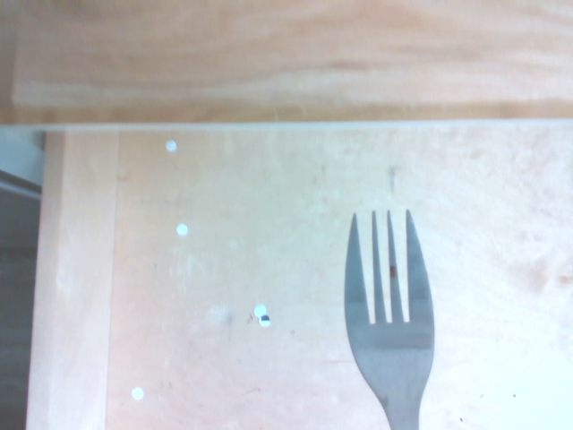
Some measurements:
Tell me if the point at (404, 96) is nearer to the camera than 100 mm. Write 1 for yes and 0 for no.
0
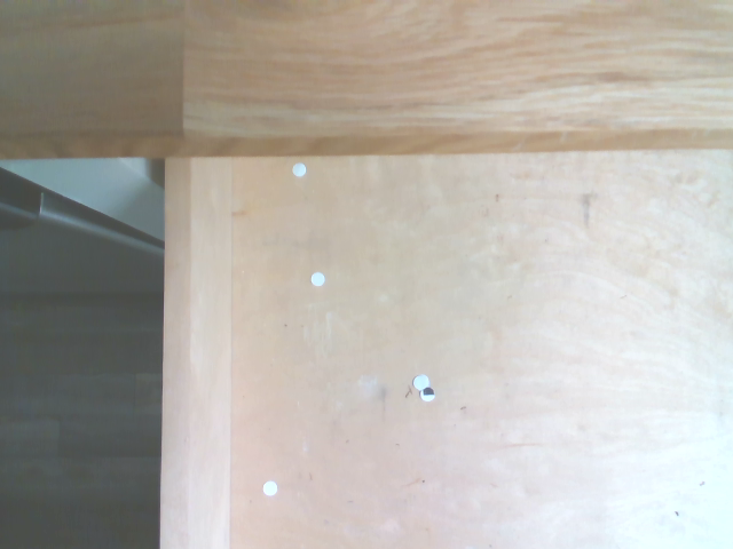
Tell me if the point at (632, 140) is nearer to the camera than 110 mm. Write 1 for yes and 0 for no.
0
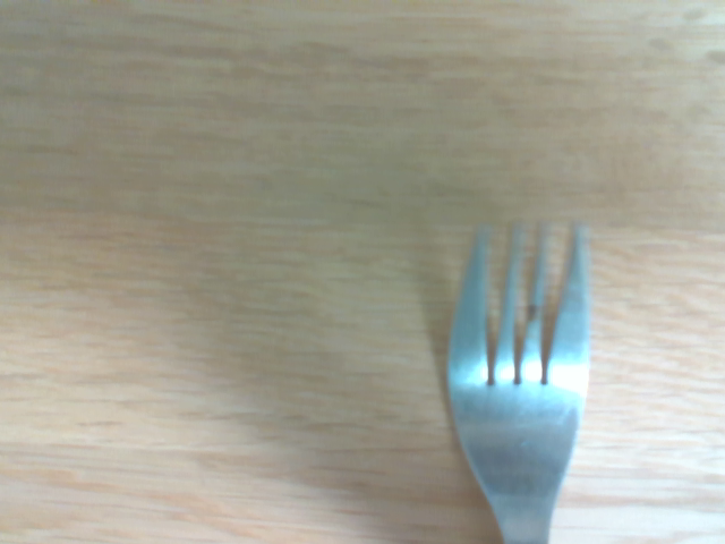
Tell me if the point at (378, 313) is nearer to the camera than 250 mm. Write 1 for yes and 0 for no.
1
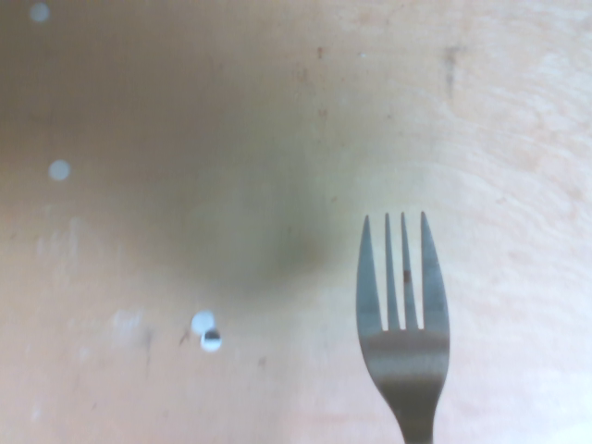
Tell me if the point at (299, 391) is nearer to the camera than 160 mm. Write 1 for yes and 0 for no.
0
